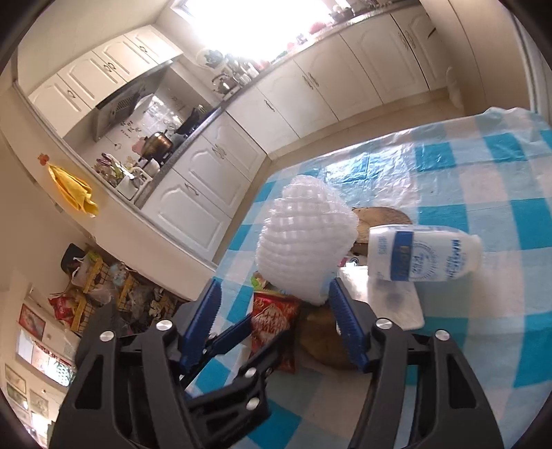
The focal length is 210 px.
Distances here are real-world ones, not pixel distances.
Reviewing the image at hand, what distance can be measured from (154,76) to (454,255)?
2.249 meters

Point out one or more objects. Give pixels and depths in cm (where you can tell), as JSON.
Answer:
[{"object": "foam net", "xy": [304, 242]}, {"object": "bottle", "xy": [424, 256], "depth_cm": 11.5}, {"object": "red packet", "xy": [276, 321], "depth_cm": 17.0}]

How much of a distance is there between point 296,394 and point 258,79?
1.846 metres

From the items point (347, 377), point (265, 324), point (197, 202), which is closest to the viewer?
point (347, 377)

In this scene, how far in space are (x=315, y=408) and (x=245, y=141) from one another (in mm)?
2028

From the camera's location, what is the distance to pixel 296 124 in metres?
1.682

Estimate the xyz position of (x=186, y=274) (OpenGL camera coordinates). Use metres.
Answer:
(-0.508, -0.256, -1.093)

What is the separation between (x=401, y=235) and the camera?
0.126 metres

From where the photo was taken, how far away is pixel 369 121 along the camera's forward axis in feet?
4.604

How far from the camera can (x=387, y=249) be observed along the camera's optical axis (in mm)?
127

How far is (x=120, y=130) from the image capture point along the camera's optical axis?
1429 millimetres

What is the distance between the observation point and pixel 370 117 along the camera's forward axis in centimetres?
138.7

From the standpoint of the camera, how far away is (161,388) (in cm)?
4.1

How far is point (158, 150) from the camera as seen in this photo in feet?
4.688

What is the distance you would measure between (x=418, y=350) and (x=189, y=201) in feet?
5.047

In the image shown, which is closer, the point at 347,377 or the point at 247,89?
the point at 347,377

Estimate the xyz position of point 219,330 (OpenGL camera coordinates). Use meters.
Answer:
(-0.081, -0.142, -0.266)

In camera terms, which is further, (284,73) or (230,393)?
(284,73)
